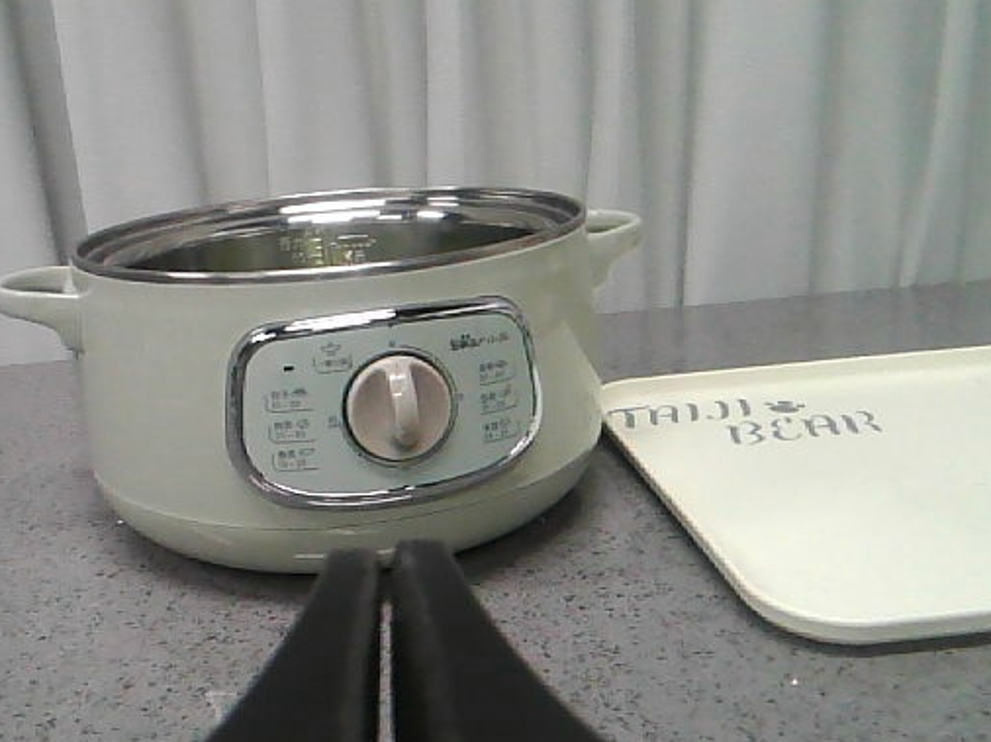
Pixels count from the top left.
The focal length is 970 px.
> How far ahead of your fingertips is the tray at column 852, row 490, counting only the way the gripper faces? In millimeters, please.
Approx. 283 millimeters.
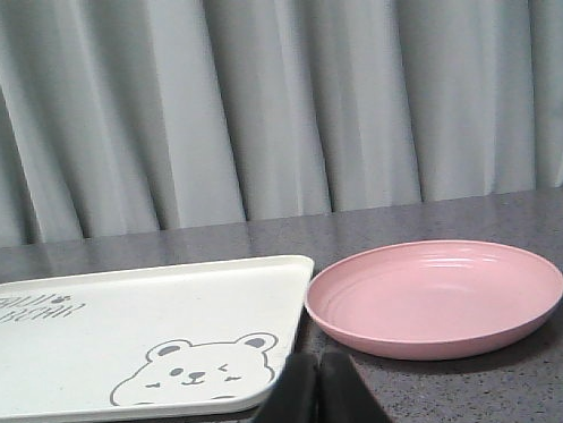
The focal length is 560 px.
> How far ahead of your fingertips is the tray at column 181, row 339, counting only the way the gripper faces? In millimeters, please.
Approx. 306 millimeters.
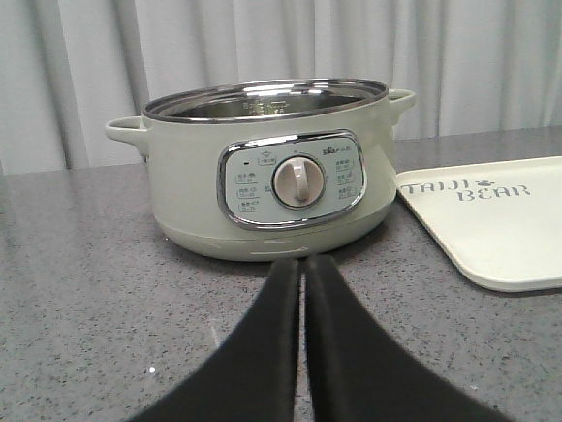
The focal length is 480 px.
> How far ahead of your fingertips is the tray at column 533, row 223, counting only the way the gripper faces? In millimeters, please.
Approx. 296 millimeters.
